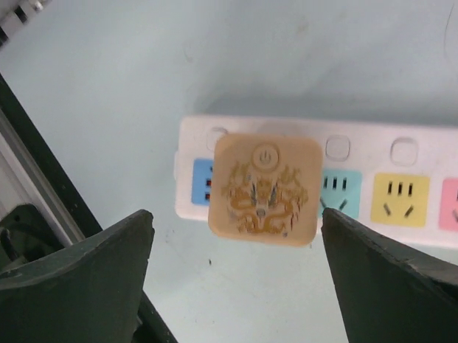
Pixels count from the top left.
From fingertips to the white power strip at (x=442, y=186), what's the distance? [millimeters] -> 143 mm
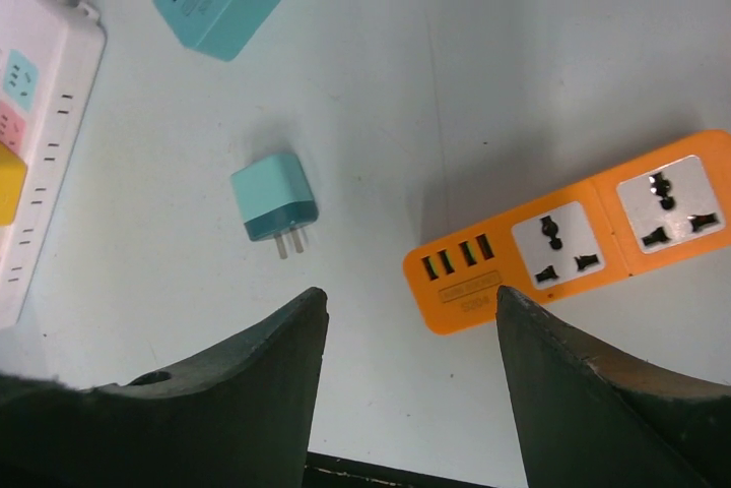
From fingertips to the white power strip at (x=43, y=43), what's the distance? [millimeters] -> 343 mm
